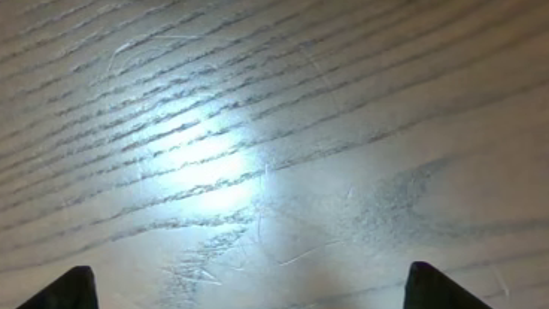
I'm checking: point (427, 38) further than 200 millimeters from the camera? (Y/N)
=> N.
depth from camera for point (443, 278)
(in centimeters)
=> Depth: 8.9 centimeters.
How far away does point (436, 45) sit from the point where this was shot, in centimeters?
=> It's roughly 14.9 centimeters from the lens.
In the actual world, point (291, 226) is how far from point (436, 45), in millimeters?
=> 80 millimeters
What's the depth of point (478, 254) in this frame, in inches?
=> Somewhere near 7.7 inches.
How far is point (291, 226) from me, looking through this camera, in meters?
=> I'd estimate 0.181 meters.
